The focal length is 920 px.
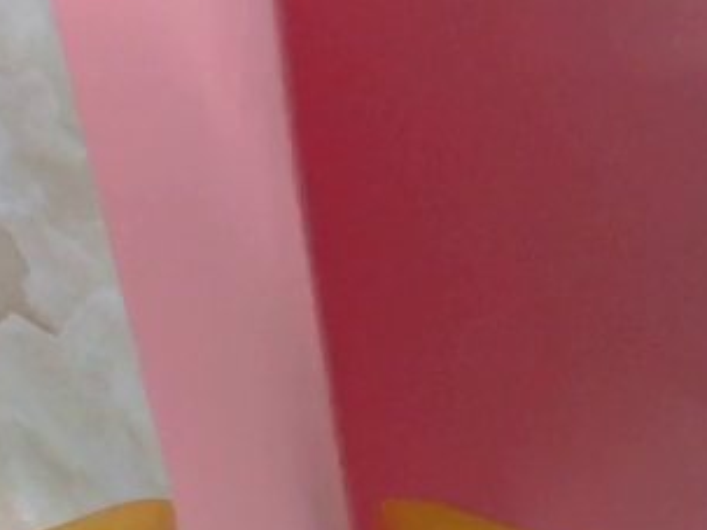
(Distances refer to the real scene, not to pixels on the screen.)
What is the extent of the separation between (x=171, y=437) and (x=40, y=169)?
0.192ft

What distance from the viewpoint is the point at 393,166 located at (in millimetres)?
112

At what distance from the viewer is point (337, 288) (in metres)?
0.126

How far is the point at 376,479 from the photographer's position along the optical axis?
0.136m

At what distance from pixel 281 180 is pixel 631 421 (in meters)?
0.056

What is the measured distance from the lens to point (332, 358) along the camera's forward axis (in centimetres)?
13.2

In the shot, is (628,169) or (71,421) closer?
(628,169)

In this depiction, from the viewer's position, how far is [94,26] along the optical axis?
0.141m

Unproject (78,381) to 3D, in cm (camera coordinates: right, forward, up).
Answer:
(-6.0, 19.8, -2.5)

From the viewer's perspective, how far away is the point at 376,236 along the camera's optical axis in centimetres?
11.8

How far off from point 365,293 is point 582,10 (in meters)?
0.048

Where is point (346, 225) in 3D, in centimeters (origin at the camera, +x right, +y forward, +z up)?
(-0.1, 12.0, 0.5)

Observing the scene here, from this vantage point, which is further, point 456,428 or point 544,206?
point 456,428

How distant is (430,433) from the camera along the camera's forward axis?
0.416 ft

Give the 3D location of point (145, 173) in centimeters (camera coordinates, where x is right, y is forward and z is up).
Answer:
(-3.4, 14.9, 1.5)

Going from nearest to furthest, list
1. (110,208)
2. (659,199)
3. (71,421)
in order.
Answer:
(659,199)
(110,208)
(71,421)

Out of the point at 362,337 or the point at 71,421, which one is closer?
the point at 362,337

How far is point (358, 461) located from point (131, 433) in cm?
7.2

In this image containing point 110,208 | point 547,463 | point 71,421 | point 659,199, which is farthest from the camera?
point 71,421

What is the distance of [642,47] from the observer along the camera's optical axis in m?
0.091

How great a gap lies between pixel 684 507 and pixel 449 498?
31 mm

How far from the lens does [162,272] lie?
15.9 cm
